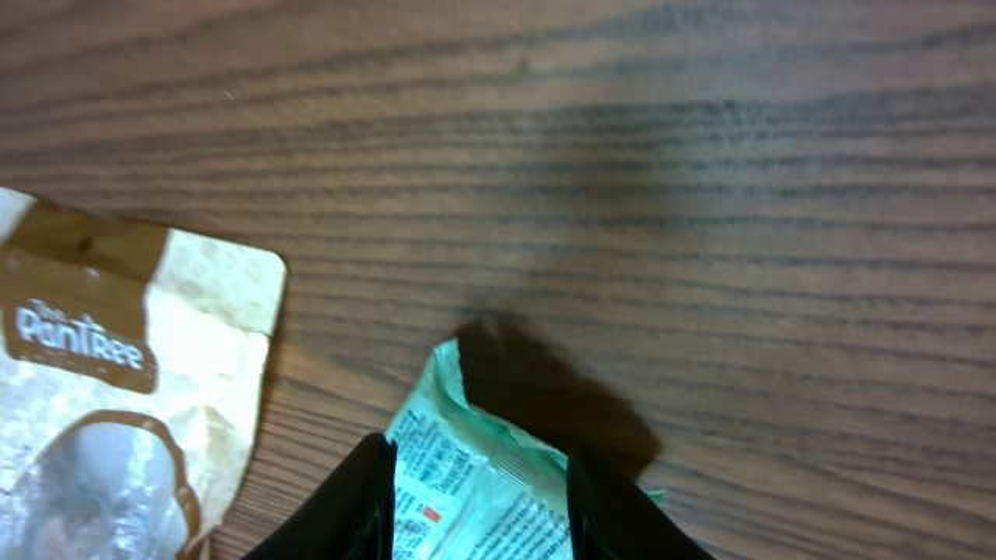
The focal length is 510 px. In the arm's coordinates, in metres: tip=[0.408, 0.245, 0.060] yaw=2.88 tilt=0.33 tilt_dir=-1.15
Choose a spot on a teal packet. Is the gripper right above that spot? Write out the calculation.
Teal packet: at (478, 473)
Going straight down, the gripper lands at: (538, 354)
Error right in the image ≈ -0.010 m
Error up in the image ≈ -0.021 m
Image right, in the arm's axes = (cos(yaw), sin(yaw)) = (cos(2.88), sin(2.88)) = (-0.966, 0.259)
Image up, in the arm's axes = (-sin(yaw), cos(yaw)) = (-0.259, -0.966)
Move = error right · image right + error up · image up = -0.010 · (-0.966, 0.259) + (-0.021) · (-0.259, -0.966) = (0.015, 0.018) m
Target = tip + move = (0.408, 0.245) + (0.015, 0.018) = (0.423, 0.263) m
Length of the move = √(0.015² + 0.018²) = 0.023 m
Lined up (within 0.02 m)? 0.023 ≥ 0.02, so no
